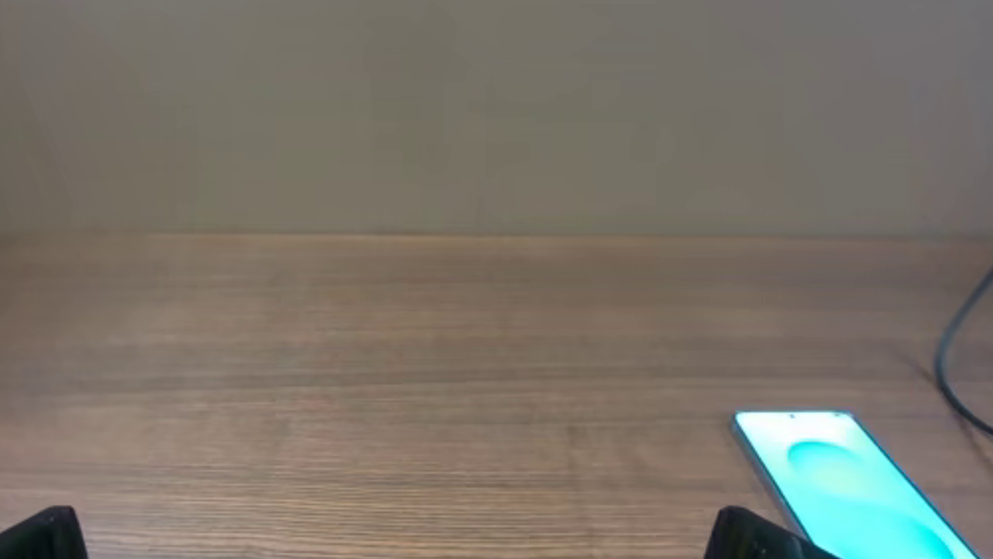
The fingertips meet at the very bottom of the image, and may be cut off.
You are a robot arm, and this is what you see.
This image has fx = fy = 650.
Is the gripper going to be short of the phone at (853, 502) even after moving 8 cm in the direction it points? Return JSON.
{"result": true}
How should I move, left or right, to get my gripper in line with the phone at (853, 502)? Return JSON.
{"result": "right"}
